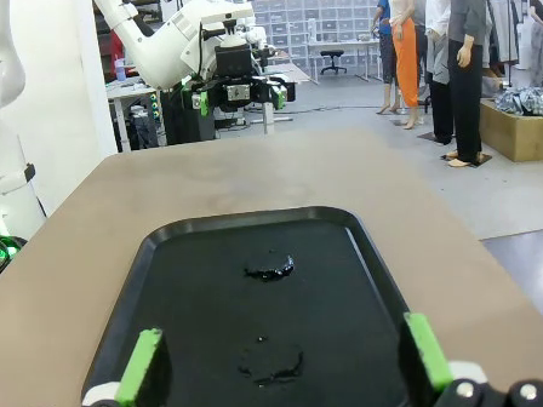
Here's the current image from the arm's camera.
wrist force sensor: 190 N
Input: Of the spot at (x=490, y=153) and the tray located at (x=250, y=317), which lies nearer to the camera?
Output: The tray located at (x=250, y=317)
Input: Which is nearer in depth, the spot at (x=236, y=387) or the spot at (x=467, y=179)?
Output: The spot at (x=236, y=387)
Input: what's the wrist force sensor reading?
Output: The wrist force sensor reads 190 N.
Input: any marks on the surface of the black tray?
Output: Yes, there are shiny dark curved smears or pieces in two spots on it.
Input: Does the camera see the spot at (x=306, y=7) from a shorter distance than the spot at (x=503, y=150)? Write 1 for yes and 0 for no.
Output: 0
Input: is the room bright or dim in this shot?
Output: Bright, evenly lit indoors.
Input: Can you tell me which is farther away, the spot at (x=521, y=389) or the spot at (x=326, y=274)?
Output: The spot at (x=326, y=274)
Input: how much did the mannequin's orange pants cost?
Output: Can't tell the price of the pants from a photo.
